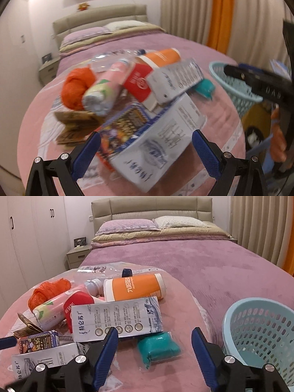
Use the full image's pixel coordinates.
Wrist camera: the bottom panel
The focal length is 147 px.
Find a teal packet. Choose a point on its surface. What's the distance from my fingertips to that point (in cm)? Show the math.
Where the fingertips would meet: at (157, 335), depth ≈ 12.9 cm
Teal packet: at (158, 349), depth ≈ 18.7 cm
Ahead = object depth - fingertip depth = 18.7 - 12.9 = 5.8 cm
Right of the fingertips ≈ 0.1 cm
Down from the fingertips ≈ 3.6 cm
Distance = √(ahead² + right² + down²) = √(5.8² + 0.1² + 3.6²) = 6.8 cm
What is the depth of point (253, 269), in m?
0.88
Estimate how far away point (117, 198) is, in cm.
173.3
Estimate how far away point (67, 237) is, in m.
1.94
